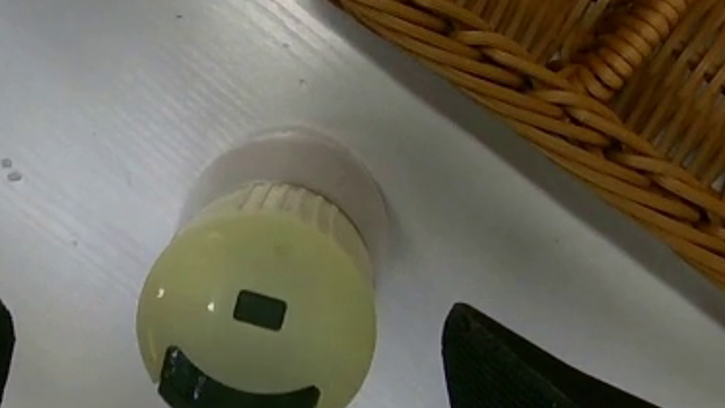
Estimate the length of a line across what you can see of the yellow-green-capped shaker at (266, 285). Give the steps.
Physical size ≈ 4.3 cm
Opposite edges: (147, 277), (374, 293)
Size in the image = √((374 - 147)² + (293 - 277)²) = 228 px
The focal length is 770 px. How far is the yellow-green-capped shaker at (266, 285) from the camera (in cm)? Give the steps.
Distance = focal length × physical size / size in the image = 770 × 4.3 / 228 = 14.5 cm
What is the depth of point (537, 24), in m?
0.221
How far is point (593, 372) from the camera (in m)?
0.246
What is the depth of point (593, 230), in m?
0.238
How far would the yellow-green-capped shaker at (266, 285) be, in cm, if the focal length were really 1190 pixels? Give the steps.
Distance = focal length × physical size / size in the image = 1190 × 4.3 / 228 = 22.4 cm
